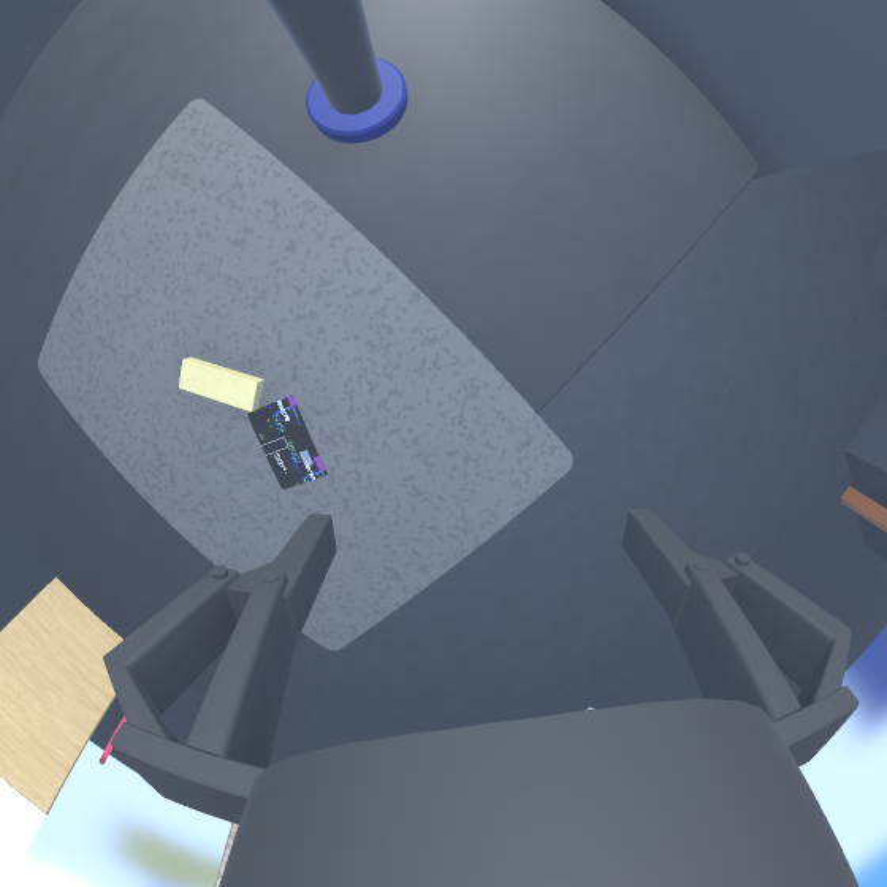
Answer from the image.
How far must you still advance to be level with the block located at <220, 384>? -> 22.5 cm
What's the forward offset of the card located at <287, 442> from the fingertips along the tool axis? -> 24.3 cm
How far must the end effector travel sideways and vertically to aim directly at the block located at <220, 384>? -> Left by 22.5 cm; up by 1.3 cm
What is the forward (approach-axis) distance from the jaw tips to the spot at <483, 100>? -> 25.1 cm
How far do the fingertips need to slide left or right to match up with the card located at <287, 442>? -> Left by 16.9 cm
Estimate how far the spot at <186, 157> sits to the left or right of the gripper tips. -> Left by 27.3 cm
